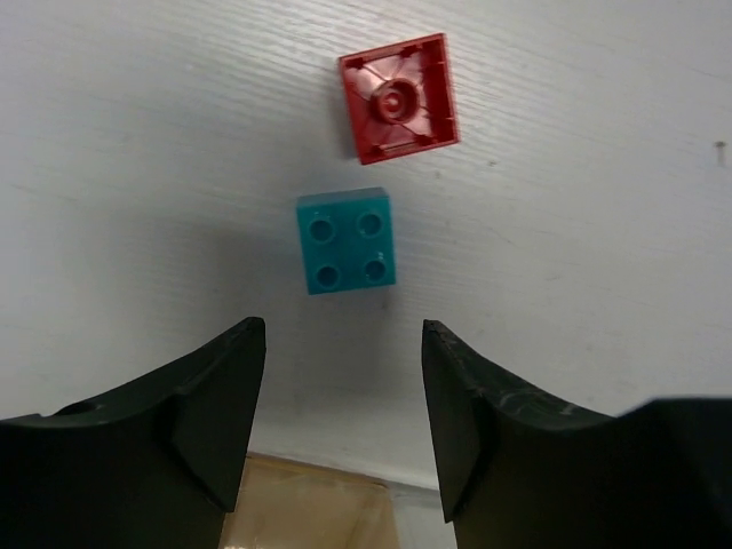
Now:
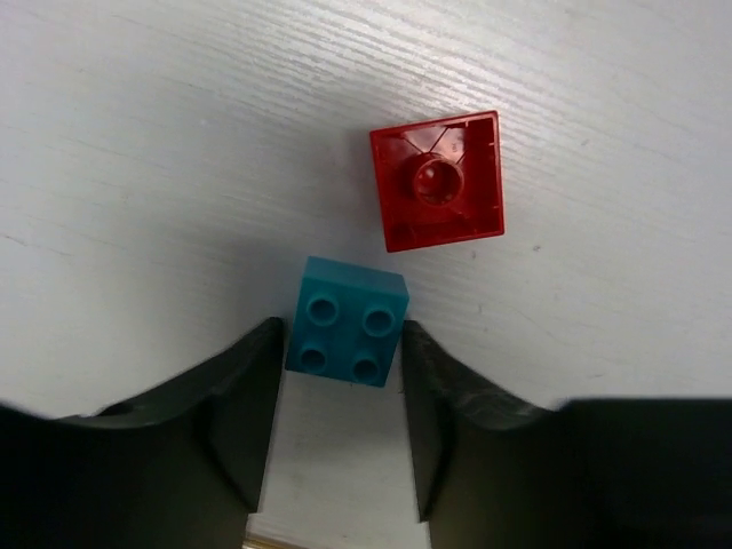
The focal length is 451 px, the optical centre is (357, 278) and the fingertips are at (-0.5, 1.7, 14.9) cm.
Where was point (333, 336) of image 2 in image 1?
[337, 249]
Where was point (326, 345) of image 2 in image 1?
[334, 260]
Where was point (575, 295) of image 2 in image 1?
[529, 204]
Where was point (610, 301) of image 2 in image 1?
[559, 208]
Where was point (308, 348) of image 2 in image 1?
[320, 267]
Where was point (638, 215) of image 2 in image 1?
[575, 127]
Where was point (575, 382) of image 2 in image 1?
[538, 285]
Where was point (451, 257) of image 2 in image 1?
[418, 178]
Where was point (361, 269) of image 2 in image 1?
[345, 192]
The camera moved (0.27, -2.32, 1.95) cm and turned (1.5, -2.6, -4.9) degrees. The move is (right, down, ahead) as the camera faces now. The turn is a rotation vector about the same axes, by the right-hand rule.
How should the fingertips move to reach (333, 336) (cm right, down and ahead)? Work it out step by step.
Same point in image 1: (337, 249)
Lens distortion: small
Corrected for the turn = (337, 249) rotated by (-1.5, 2.6, 4.9) degrees = (360, 260)
Parallax in y = 260 - 336 = -76 px
Pixels from centre = 260 - 278 = -18 px
Depth = (focal length × move down - pixels from centre × move ahead) / parallax = (451 × (-2.32) - (-18) × 1.95) / (-76) = (-1046.32 - (-35.1)) / (-76) = -1011.22 / (-76) = 13.3 cm
Right of the camera = (x - centre x) × depth / focal length = (333 - 357) × 13.3 / 451 = -0.7 cm
Down from the camera = (y - centre y) × depth / focal length = (336 - 278) × 13.3 / 451 = 1.7 cm
From the fingertips = (right, down, depth) - fingertips = (-0.7, 1.7, 13.3) - (-0.5, 1.7, 14.9) = (-0.2, 0.0, -1.6) cm
Would closing now pinch that exact spot? maybe
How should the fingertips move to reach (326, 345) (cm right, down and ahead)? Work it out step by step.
Same point in image 1: (334, 260)
Lens distortion: small
Corrected for the turn = (334, 260) rotated by (-1.5, 2.6, 4.9) degrees = (356, 271)
Parallax in y = 271 - 345 = -74 px
Pixels from centre = 271 - 278 = -7 px
Depth = (focal length × move down - pixels from centre × move ahead) / parallax = (451 × (-2.32) - (-7) × 1.95) / (-74) = (-1046.32 - (-13.65)) / (-74) = -1032.67 / (-74) = 14.0 cm
Right of the camera = (x - centre x) × depth / focal length = (326 - 357) × 14.0 / 451 = -1.0 cm
Down from the camera = (y - centre y) × depth / focal length = (345 - 278) × 14.0 / 451 = 2.1 cm
From the fingertips = (right, down, depth) - fingertips = (-1.0, 2.1, 14.0) - (-0.5, 1.7, 14.9) = (-0.5, 0.4, -0.9) cm
Would closing now pinch that exact spot? yes
